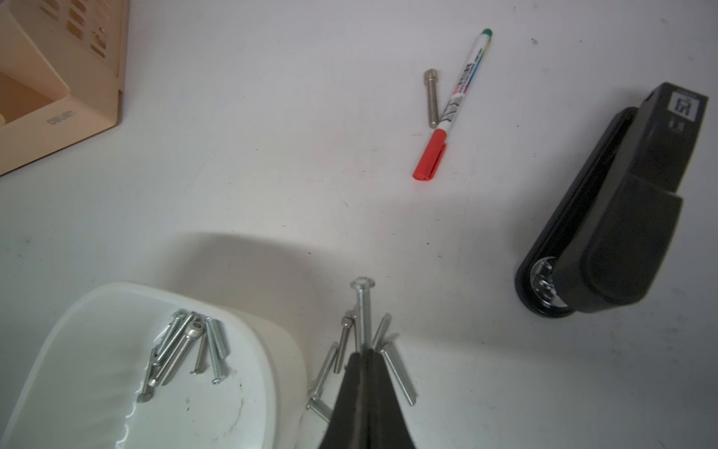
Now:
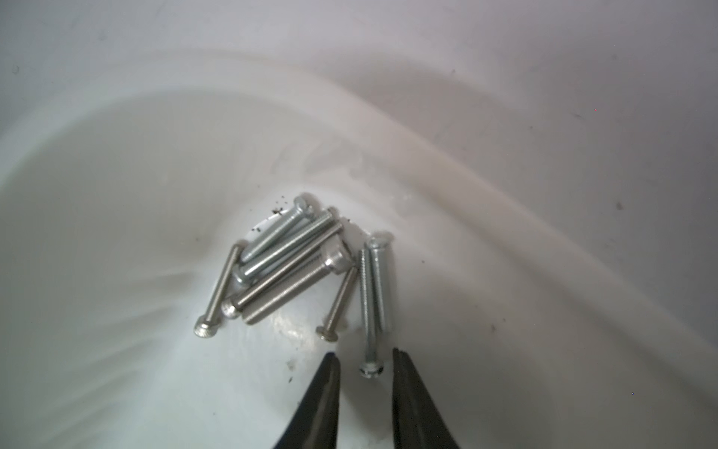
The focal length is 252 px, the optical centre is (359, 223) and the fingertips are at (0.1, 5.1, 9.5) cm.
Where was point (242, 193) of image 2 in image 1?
[148, 320]
